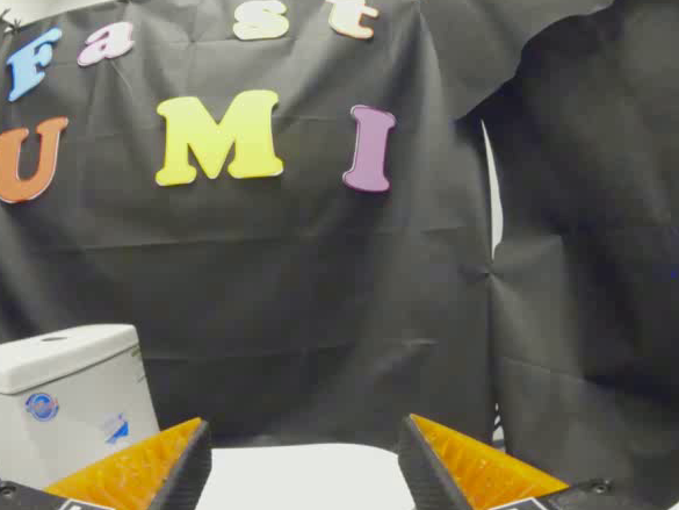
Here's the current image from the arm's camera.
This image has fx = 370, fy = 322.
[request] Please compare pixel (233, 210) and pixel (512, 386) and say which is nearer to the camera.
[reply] Pixel (512, 386).
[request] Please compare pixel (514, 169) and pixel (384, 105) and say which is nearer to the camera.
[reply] Pixel (514, 169).
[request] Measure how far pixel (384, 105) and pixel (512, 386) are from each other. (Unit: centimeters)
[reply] Roughly 104.9 cm.
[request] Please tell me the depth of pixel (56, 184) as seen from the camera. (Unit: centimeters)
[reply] Roughly 94.5 cm.
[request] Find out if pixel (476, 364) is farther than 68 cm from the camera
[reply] Yes.
